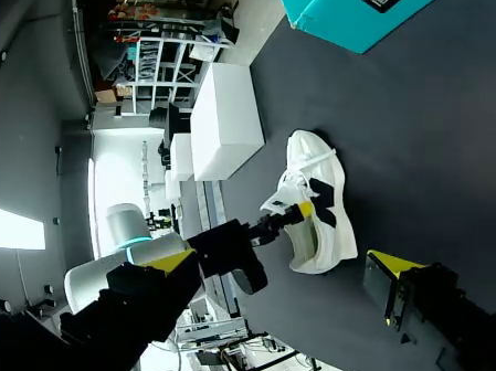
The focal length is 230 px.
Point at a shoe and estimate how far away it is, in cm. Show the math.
Pixel: (312, 180)
Endpoints: (293, 133), (316, 273)
Size in the image = sqrt((316 - 293)^2 + (273 - 133)^2) = 142 px
Physical size ≈ 27.4 cm
Depth = focal length * physical size / size in the image = 230 * 27.4 / 142 = 44.4 cm
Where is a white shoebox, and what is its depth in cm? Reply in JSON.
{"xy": [225, 127], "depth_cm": 63.2}
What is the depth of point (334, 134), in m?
0.447
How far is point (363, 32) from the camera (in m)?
0.309
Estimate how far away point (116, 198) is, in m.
3.917
